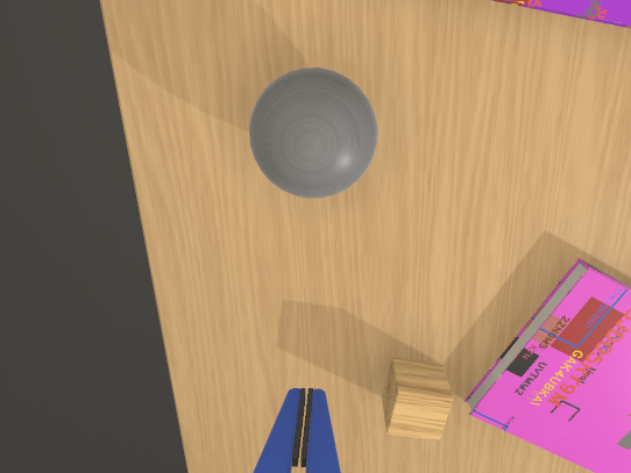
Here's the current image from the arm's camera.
1. Need to know how much deeper the surface at (26, 448) is than the surface at (323, 5).
~38.4 inches
2. Find out if the book at (605, 386) is farther than 5 inches from the camera
True or false?
True
3. Given the surface at (369, 458) and the cube at (416, 399), return the one farther from the camera.
The surface at (369, 458)
